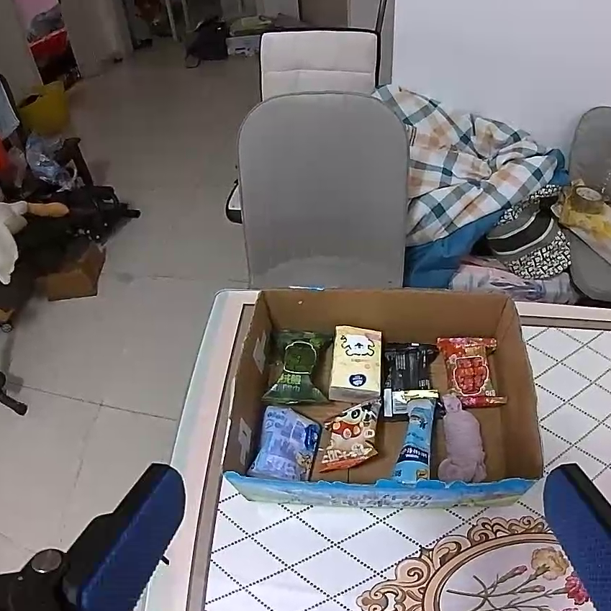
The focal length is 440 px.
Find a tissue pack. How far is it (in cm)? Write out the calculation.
Position in the image: (357, 354)
Opposite edges: (330, 363), (381, 369)
Size in pixels = √((381 − 330)² + (369 − 363)²) = 51 px
True size ≈ 6.4 cm
Depth = focal length × true size ÷ size in pixels = 440 × 6.4 ÷ 51 = 55.2 cm
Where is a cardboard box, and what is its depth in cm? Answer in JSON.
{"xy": [524, 396], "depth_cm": 48.5}
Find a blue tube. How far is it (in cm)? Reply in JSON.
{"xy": [417, 439], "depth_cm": 47.2}
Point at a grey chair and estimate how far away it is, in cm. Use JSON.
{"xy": [323, 201], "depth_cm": 96.4}
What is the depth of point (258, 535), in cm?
48.4
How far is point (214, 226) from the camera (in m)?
1.83
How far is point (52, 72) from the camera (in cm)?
315.6
